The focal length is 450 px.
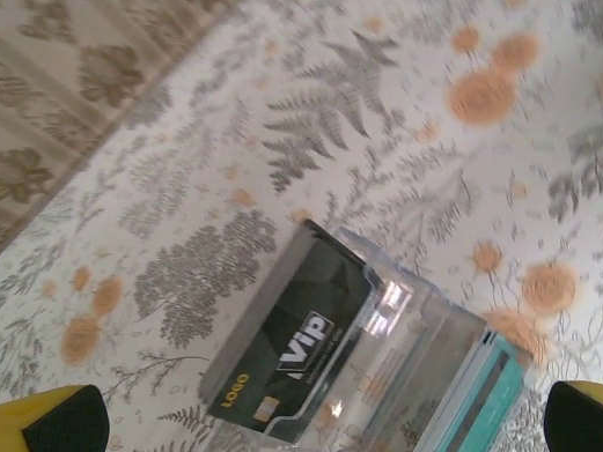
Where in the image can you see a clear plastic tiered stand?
(392, 388)

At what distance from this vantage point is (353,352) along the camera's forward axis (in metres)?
0.214

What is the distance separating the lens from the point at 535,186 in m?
0.278

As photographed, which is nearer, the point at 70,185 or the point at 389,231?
the point at 389,231

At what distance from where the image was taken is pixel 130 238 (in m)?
0.397

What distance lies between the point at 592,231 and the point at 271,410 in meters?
0.208

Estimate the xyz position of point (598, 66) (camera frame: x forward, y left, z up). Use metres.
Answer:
(0.292, -0.196, 0.105)

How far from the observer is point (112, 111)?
488 millimetres

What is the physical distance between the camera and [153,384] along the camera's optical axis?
1.088ft

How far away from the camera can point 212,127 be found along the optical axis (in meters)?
0.410

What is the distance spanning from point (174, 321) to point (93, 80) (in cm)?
26.8

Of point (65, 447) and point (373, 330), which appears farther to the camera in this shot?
point (373, 330)

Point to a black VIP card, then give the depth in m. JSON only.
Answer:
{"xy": [288, 354], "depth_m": 0.194}

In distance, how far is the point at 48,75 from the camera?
16.83 inches

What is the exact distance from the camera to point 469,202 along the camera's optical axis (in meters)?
0.291

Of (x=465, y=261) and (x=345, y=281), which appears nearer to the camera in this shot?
(x=345, y=281)

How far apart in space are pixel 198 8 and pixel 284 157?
0.226m

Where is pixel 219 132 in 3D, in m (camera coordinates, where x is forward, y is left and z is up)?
(0.404, 0.072, 0.083)

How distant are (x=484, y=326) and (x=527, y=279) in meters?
0.067
